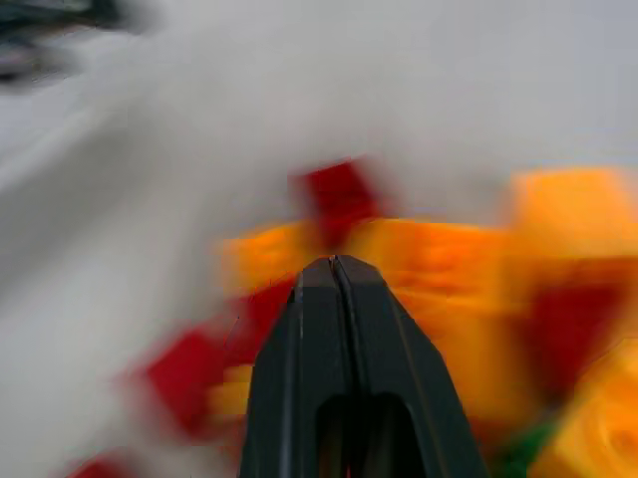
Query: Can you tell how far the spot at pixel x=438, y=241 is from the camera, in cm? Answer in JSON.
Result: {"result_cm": 13.4}
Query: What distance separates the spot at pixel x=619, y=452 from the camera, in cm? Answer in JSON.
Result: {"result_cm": 8.8}
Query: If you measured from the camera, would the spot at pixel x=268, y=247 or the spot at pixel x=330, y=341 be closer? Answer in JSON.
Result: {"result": "spot at pixel x=330, y=341"}
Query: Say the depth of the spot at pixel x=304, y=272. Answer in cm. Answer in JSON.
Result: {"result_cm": 8.2}
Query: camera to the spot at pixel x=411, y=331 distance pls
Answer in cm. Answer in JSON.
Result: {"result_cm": 6.7}
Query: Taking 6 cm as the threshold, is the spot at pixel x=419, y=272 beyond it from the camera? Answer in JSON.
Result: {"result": true}
